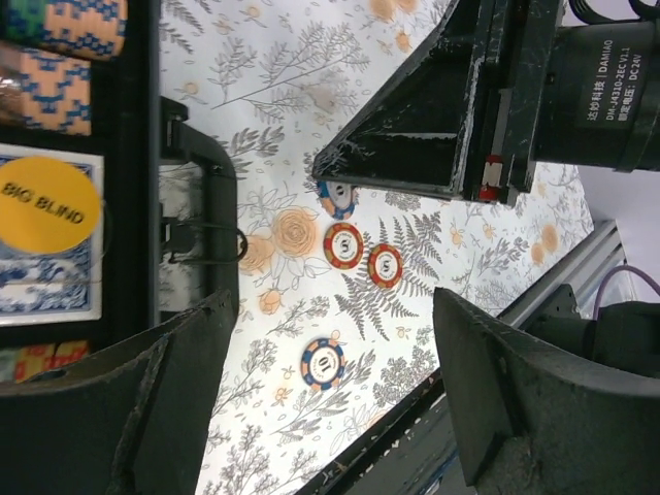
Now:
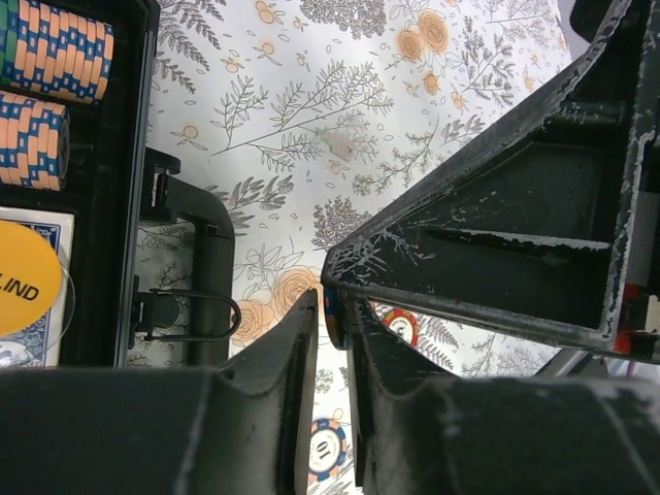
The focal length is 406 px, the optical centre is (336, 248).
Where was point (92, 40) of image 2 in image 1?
[108, 3]
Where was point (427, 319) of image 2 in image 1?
[409, 253]
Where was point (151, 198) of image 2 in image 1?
[166, 140]
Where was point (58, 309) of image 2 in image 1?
[98, 234]
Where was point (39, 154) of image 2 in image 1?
[74, 101]
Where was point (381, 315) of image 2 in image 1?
[368, 249]
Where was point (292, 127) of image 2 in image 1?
[280, 83]
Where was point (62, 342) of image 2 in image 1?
[103, 261]
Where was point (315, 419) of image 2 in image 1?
[315, 338]
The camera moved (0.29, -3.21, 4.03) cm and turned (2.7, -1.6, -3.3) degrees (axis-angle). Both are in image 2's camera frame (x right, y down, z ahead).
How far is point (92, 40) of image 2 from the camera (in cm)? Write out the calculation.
In image 1: (108, 3)
Lens distortion: small
Without the rotation = (108, 3) rotated by (-2.7, 1.6, 3.3) degrees = (142, 20)
Parallax in x = 142 - 92 = 50 px
Pixels from centre = 142 - 336 = -194 px
Depth = (focal length * move right - pixels from centre * move ahead) / parallax = (406 * 0.29 - (-194) * 4.03) / 50 = (117.74 - (-781.82)) / 50 = 899.56 / 50 = 18.0 cm
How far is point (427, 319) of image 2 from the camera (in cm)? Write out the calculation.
In image 1: (409, 253)
Lens distortion: small
Without the rotation = (409, 253) rotated by (-2.7, 1.6, 3.3) degrees = (420, 277)
Parallax in y = 277 - 319 = -42 px
Pixels from centre = 277 - 248 = 29 px
Depth = (focal length * move down - pixels from centre * move ahead) / parallax = (406 * (-3.21) - 29 * 4.03) / (-42) = (-1303.26 - 116.87) / (-42) = -1420.13 / (-42) = 33.8 cm
